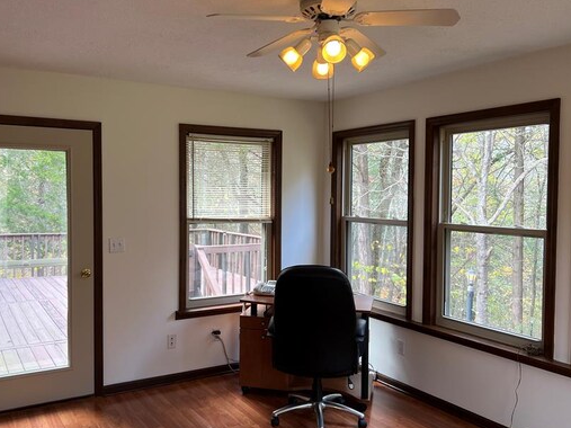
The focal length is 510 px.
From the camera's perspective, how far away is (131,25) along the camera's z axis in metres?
2.48

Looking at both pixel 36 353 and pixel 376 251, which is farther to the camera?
pixel 376 251

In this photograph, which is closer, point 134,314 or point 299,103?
point 134,314

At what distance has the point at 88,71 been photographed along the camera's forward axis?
3457mm

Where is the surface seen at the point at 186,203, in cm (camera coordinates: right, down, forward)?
(-80, -9, 407)

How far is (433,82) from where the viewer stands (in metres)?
3.74

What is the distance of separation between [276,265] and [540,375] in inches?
86.8

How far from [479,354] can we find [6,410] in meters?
3.19

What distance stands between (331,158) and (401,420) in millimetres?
2283

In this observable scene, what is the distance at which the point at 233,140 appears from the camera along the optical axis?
431 cm

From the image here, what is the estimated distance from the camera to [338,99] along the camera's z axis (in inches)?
182

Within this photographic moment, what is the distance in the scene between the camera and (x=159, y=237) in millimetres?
3966

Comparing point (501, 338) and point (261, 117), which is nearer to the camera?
point (501, 338)

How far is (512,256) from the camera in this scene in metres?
3.36

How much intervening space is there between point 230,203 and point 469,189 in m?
1.88

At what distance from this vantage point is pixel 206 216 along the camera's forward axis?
4.21 metres

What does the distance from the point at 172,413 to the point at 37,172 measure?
1.90m

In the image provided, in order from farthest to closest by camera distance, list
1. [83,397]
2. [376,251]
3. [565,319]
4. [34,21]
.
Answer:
[376,251] → [83,397] → [565,319] → [34,21]

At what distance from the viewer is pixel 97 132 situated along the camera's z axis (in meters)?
3.65

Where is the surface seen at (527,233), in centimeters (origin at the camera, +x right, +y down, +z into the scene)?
(149, 12, 324)

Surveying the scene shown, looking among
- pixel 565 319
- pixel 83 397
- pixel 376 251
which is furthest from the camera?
pixel 376 251

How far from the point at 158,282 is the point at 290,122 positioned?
5.92ft

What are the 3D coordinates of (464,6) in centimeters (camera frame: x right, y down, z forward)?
(79, -92, 230)
